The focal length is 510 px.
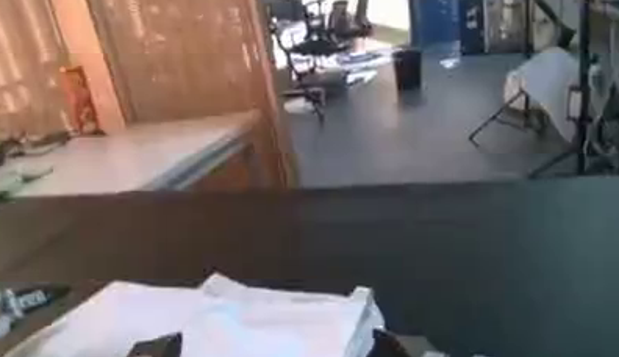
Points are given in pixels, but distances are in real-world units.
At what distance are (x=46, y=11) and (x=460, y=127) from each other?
2.885 m

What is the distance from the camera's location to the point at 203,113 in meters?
1.684

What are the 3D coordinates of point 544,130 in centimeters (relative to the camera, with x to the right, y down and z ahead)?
(150.2, -29.8, 347.5)

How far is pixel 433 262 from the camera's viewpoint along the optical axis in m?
0.501

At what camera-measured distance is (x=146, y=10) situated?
158.5 cm

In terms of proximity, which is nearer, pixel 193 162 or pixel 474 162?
pixel 193 162

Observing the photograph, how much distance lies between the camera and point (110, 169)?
1.078 metres

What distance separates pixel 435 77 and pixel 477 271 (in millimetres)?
5529

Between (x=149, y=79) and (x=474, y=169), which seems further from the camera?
(x=474, y=169)

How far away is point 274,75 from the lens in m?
1.198

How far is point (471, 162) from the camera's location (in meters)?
3.178

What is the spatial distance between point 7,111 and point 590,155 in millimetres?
2519

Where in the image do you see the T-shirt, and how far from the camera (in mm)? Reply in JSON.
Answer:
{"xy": [205, 335], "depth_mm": 409}

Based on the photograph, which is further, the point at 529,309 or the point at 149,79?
the point at 149,79

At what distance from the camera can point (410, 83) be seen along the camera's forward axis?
5.671 meters

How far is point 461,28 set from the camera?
6.670m

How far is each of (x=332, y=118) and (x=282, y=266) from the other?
4.380 metres

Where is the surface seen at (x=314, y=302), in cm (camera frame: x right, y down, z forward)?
(0.4, 10.6, 43.2)
